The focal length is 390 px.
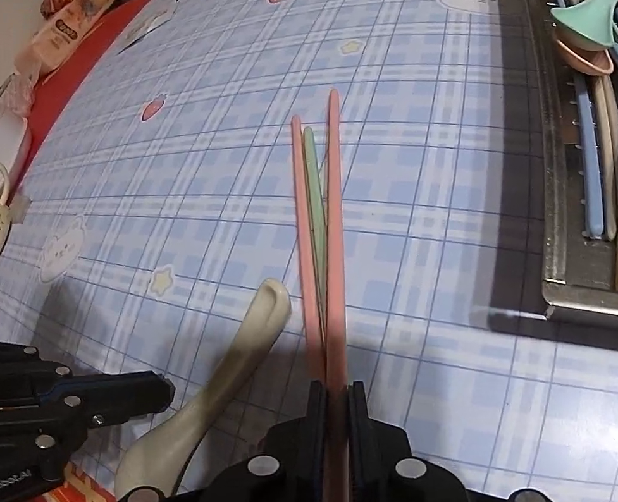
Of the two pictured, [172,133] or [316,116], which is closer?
[316,116]

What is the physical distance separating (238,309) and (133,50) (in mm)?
411

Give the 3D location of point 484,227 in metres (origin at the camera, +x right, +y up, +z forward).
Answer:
(0.072, 0.011, 0.150)

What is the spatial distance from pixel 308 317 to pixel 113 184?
207mm

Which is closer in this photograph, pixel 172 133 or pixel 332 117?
pixel 332 117

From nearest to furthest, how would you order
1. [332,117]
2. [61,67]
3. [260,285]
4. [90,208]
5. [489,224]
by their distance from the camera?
[489,224] < [260,285] < [332,117] < [90,208] < [61,67]

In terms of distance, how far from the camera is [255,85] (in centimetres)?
25.4

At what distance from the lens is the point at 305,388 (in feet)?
0.493

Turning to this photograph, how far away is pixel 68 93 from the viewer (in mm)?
454

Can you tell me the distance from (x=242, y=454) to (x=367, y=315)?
80 mm

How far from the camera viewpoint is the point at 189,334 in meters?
0.184

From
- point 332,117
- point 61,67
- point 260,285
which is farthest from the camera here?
point 61,67

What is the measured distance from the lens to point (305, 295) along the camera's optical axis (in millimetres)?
165

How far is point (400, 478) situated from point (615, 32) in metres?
0.269

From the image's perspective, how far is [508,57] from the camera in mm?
186

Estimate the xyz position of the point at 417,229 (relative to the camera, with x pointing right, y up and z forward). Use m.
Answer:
(0.046, 0.010, 0.162)

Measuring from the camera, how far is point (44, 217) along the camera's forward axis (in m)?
0.313

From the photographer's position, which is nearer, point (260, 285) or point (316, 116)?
point (260, 285)

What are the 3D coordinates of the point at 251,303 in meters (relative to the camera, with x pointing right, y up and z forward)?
(-0.026, -0.024, 0.175)

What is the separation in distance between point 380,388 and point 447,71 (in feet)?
0.572

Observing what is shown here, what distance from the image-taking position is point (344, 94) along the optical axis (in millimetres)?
216

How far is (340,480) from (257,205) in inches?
5.44

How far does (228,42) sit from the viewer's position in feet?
1.003
